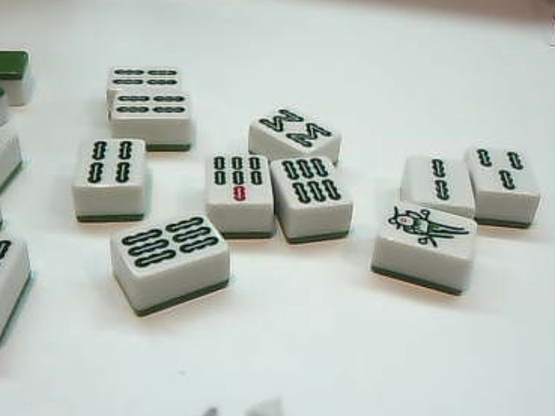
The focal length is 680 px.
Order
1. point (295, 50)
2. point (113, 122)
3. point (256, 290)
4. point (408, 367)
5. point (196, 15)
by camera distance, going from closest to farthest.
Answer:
point (408, 367) → point (256, 290) → point (113, 122) → point (295, 50) → point (196, 15)

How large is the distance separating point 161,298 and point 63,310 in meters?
0.041

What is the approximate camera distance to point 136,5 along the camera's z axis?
57.3 cm

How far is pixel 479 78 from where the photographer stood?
50.1cm

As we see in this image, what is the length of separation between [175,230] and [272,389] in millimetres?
83

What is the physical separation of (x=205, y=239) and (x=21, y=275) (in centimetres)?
7.7

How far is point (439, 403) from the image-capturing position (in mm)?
267

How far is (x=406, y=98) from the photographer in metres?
0.469

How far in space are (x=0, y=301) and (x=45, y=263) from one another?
1.75 inches

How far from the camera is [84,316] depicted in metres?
0.293

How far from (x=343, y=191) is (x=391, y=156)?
3.18 inches

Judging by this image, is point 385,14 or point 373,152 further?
point 385,14

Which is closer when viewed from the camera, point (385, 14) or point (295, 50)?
point (295, 50)

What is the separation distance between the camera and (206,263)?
296mm

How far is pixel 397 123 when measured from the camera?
0.439 m

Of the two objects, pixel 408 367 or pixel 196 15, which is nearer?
pixel 408 367

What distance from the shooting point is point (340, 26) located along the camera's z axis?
1.853ft

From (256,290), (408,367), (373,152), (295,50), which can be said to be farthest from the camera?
(295,50)

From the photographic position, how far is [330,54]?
0.519 metres

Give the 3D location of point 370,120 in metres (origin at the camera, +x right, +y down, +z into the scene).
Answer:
(0.061, -0.057, 0.441)

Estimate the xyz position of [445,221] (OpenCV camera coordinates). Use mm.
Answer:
(80, 6, 324)

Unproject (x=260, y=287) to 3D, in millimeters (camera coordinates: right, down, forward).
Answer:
(-7, 36, 312)

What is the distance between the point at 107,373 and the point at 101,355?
0.010m
